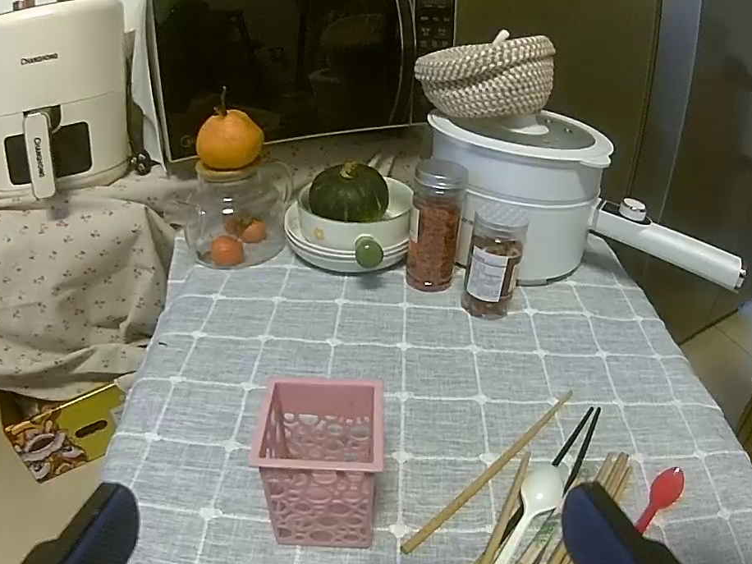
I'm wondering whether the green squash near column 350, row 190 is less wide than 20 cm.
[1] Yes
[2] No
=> 1
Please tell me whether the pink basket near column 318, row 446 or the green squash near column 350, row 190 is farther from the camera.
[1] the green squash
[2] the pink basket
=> 1
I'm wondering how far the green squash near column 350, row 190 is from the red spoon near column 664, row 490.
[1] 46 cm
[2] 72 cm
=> 1
